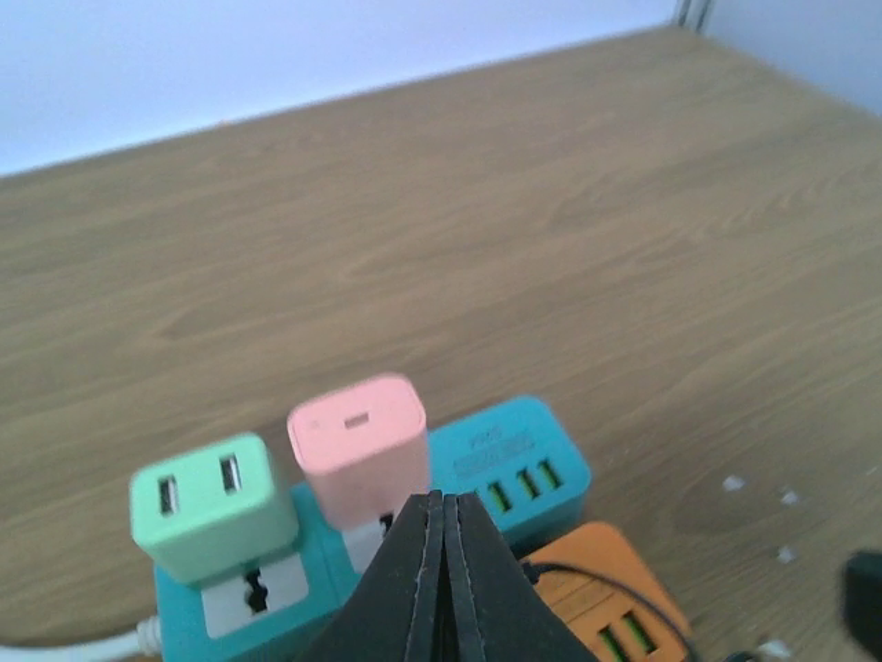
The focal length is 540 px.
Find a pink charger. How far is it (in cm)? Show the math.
Position in the image: (360, 440)
Endpoints: (304, 473), (425, 430)
Apparent size = sqrt((425 - 304)^2 + (473 - 430)^2) = 128 px
Physical size: about 3.8 cm
Distance from the camera = focal length * physical size / apparent size = 540 * 3.8 / 128 = 16.0 cm
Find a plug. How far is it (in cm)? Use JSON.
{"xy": [212, 510], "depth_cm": 15.3}
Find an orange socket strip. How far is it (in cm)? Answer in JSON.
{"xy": [616, 628], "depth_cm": 17.0}
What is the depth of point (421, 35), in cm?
50.4
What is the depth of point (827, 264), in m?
0.323
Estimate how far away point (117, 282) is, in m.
0.329
